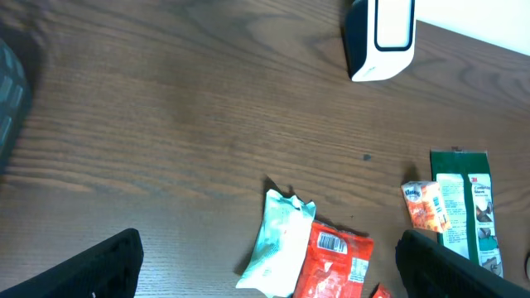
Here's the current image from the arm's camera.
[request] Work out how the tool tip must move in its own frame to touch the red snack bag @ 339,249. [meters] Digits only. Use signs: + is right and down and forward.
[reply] +0.10, +0.21, +0.20
